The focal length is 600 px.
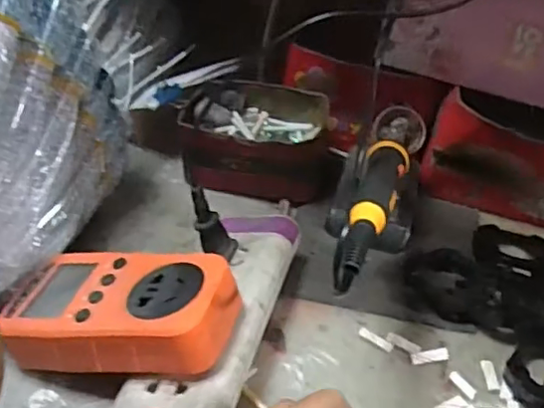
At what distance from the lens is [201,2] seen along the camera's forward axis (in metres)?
0.60

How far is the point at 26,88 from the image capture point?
347mm

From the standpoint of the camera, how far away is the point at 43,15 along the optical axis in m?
0.35

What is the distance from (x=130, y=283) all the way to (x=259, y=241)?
9.2 centimetres

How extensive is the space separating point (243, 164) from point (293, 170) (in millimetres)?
40

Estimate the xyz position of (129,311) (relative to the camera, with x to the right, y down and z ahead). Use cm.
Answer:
(-7.3, 5.5, 30.8)

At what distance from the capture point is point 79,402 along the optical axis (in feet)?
1.10

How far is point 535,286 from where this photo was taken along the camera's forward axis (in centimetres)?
41.3

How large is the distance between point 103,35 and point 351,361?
1.102 feet

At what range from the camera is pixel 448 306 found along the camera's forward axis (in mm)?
394

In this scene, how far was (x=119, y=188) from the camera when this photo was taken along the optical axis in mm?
481

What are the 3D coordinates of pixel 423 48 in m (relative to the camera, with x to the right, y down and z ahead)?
(0.115, -0.119, 0.461)

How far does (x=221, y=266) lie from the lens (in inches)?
12.64

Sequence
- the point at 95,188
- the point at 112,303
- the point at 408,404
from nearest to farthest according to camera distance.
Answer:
1. the point at 112,303
2. the point at 408,404
3. the point at 95,188

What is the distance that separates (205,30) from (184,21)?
0.081 feet

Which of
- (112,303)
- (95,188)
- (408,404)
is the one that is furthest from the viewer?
(95,188)

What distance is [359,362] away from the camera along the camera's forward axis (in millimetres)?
368

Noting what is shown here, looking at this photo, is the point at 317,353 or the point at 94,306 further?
the point at 317,353

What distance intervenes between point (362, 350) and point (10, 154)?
24.0 cm

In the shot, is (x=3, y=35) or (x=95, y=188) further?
(x=95, y=188)

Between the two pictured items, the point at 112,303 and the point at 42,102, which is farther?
the point at 42,102

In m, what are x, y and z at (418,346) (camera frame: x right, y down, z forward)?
(0.092, 0.089, 0.378)

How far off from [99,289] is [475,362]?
23.0 centimetres
